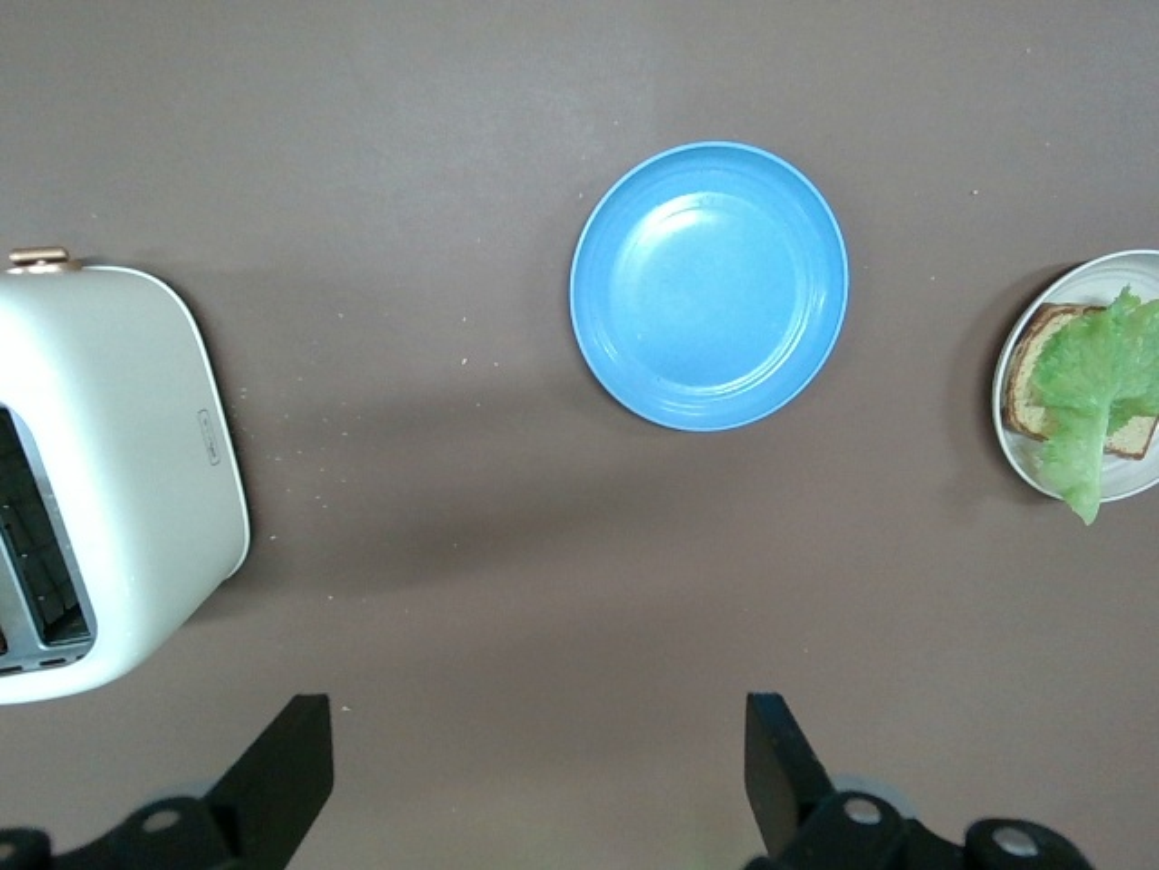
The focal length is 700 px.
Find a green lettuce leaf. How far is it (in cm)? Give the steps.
Position in the image: (1096, 370)
Edge pixels: (1094, 312), (1094, 517)
Apparent size = 517 - 312 = 205 px
True size: about 15.0 cm
Distance from the camera = focal length * true size / apparent size = 700 * 15.0 / 205 = 51.2 cm
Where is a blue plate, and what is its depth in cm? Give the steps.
Position in the image: (710, 267)
Edge pixels: (575, 331), (843, 242)
Apparent size = sqrt((843 - 575)^2 + (331 - 242)^2) = 282 px
True size: about 19.8 cm
Distance from the camera = focal length * true size / apparent size = 700 * 19.8 / 282 = 49.1 cm
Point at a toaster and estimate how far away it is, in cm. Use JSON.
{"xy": [122, 497], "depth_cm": 36.4}
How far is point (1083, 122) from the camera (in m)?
0.50
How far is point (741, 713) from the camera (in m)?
0.61
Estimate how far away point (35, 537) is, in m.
0.37
